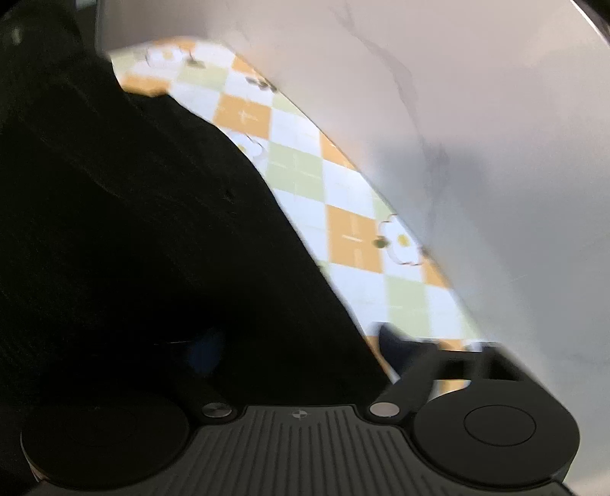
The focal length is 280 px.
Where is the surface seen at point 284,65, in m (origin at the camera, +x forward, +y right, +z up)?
(0.293, -0.026, 0.235)

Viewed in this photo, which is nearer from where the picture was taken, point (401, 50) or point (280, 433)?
point (280, 433)

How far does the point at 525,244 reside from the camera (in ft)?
0.717

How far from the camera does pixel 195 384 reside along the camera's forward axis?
0.071 meters

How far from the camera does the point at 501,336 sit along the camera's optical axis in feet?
0.937

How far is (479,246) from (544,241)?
0.075 meters

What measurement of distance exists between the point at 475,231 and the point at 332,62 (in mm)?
234

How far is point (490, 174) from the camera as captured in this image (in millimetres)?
215

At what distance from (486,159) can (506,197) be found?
40 millimetres

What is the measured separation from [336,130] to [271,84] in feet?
0.375

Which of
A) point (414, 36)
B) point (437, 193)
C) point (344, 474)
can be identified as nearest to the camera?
point (344, 474)

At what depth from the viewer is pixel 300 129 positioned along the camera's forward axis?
30.8cm

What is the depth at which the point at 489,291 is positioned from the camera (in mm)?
275

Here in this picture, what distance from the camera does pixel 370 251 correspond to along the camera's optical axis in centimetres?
28.0

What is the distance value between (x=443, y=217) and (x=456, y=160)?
0.066m

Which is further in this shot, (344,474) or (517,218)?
(517,218)

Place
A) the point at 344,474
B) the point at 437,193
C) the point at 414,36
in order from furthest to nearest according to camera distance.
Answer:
the point at 437,193, the point at 414,36, the point at 344,474

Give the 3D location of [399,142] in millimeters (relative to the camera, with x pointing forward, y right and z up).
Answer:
(264, 97, 116)

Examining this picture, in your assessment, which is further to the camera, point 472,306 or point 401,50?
point 472,306

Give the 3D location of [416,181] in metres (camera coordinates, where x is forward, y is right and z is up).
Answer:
(0.277, 0.117, 0.079)

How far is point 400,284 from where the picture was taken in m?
0.280

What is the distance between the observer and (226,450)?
0.046 metres

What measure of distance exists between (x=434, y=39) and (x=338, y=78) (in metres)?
0.116
